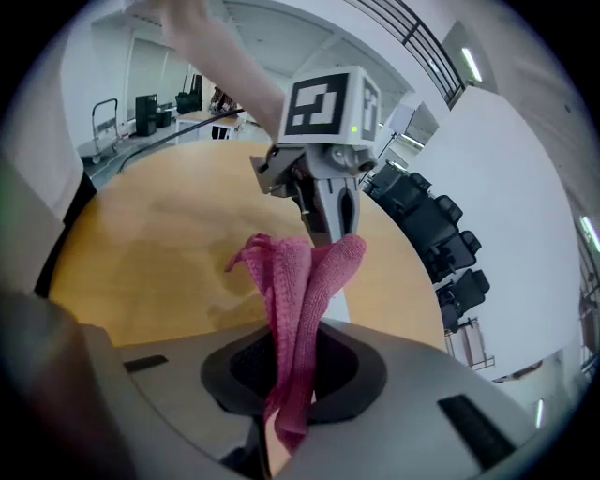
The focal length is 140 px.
How far off is point x=376, y=326 from whoever took this picture, in metres? Roughly is fine.
0.21
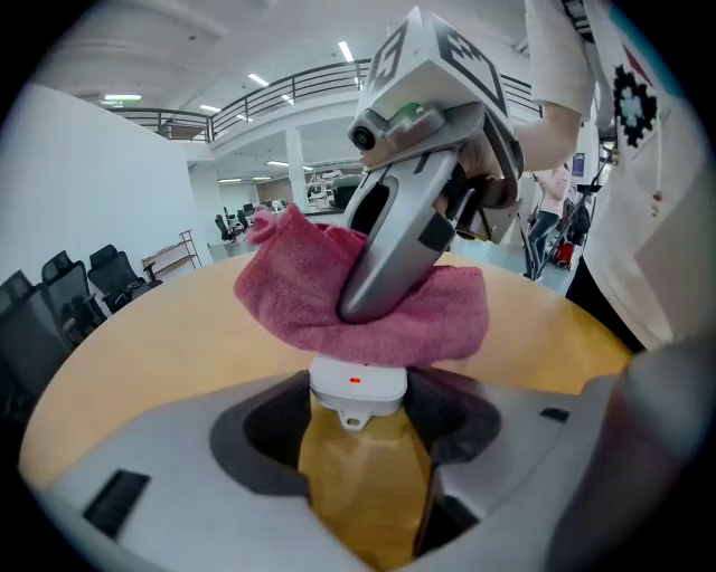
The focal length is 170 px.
How far off is point x=300, y=190 from whoever took this picture, in metres? Roughly is fine.
3.34
